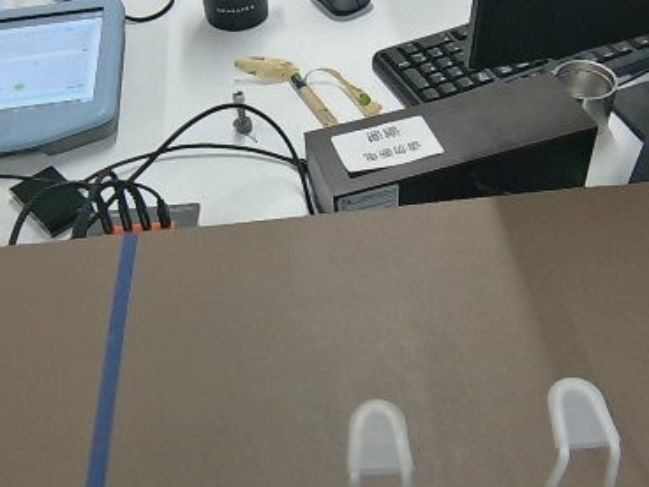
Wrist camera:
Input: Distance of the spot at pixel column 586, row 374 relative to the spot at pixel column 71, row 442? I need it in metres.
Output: ~0.286 metres
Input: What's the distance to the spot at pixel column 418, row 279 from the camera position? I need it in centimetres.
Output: ~51.0 centimetres
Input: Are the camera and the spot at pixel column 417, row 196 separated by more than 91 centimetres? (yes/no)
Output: No
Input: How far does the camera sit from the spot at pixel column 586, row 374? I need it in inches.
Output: ~18.0 inches
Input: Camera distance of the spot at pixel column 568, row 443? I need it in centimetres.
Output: ~26.4 centimetres
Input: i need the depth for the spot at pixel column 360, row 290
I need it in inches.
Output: ~20.0 inches
